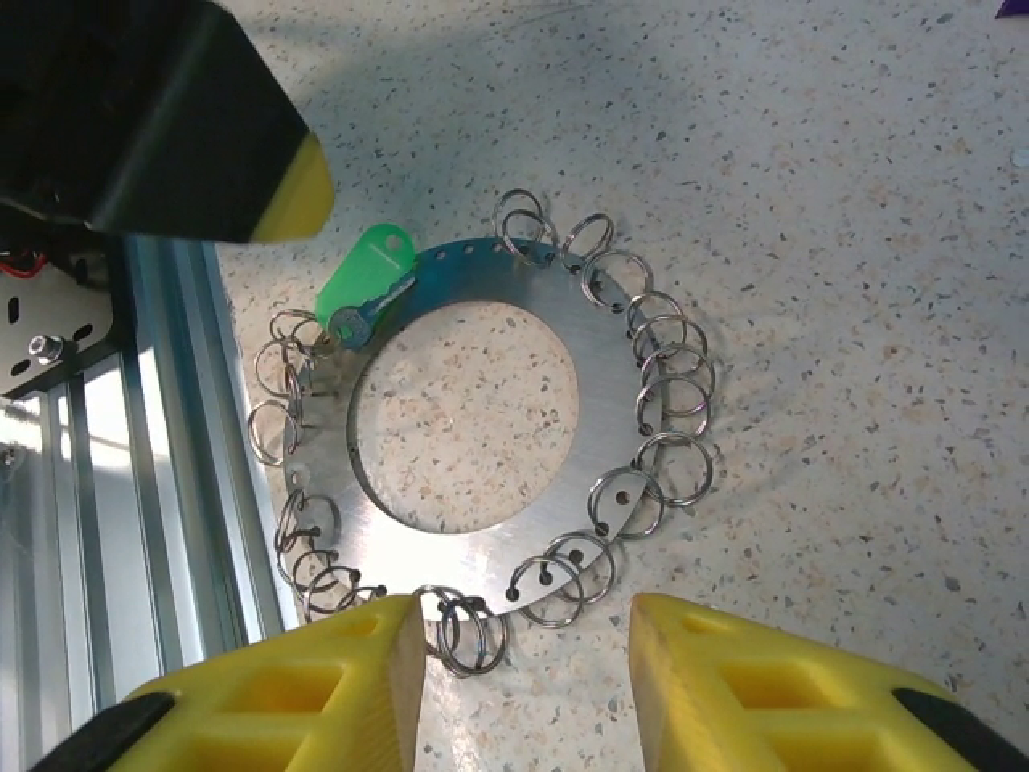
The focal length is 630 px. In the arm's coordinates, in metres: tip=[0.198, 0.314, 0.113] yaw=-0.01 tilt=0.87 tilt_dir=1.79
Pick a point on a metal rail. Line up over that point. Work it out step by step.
Metal rail: at (159, 483)
Spot straight below the gripper: (614, 633)
Offset right in the picture ~ -0.181 m
Offset up in the picture ~ 0.058 m
Picture right, in the arm's axes = (cos(yaw), sin(yaw)) = (cos(-0.01), sin(-0.01)) = (1.000, -0.010)
Picture up, in the arm's axes = (-sin(yaw), cos(yaw)) = (0.010, 1.000)
Move = offset right * picture right + offset up * picture up = -0.181 * (1.000, -0.010) + 0.058 * (0.010, 1.000) = (-0.180, 0.060) m
New position = tip + move = (0.198, 0.314) + (-0.180, 0.060) = (0.018, 0.374) m
Distance to move = sqrt((-0.180)**2 + 0.060**2) = 0.190 m
Lined up before the move (within 0.02 m)? 0.190 >= 0.02, so no
